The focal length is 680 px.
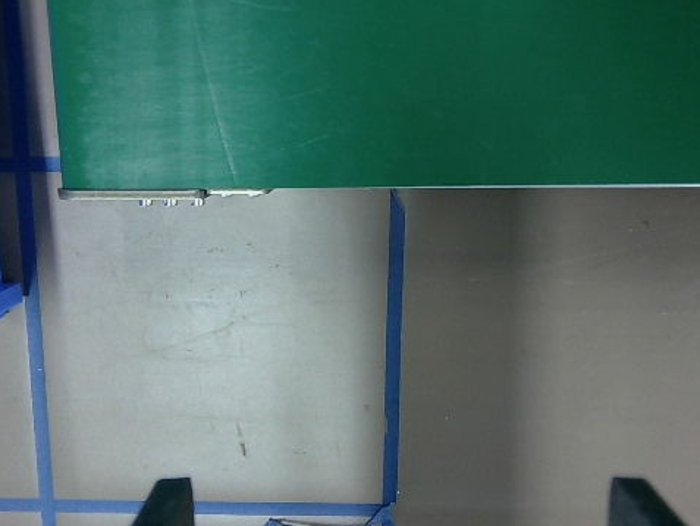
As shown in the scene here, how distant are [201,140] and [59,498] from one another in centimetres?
28.8

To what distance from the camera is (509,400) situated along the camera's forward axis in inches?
18.21

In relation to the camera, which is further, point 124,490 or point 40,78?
point 124,490

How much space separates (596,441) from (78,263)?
1.205ft

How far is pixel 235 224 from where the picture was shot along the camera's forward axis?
438mm

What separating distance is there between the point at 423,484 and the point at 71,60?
34.7cm

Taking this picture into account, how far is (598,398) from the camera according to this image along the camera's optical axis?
462 mm

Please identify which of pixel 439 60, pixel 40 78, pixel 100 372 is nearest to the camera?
pixel 439 60

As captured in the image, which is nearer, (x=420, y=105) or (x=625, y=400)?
(x=420, y=105)

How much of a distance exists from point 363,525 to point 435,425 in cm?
8.9

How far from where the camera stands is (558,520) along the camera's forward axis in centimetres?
48.1

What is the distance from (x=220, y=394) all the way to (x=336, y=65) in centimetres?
23.6

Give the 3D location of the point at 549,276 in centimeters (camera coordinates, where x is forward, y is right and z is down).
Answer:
(44.4, 13.0, 0.9)

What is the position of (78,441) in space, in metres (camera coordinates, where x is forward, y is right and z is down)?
(0.471, -0.186, 0.122)

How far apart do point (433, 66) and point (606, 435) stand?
0.925 feet

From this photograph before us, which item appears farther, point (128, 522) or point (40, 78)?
point (128, 522)

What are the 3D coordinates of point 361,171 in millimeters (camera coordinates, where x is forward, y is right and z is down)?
(360, 6, -49)

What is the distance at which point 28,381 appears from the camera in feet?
1.515

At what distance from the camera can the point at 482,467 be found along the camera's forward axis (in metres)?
0.473

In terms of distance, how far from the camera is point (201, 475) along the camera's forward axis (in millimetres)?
476

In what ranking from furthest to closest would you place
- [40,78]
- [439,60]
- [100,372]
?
[100,372] > [40,78] > [439,60]

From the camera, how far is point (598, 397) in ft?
1.514

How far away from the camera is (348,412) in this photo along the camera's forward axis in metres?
0.465
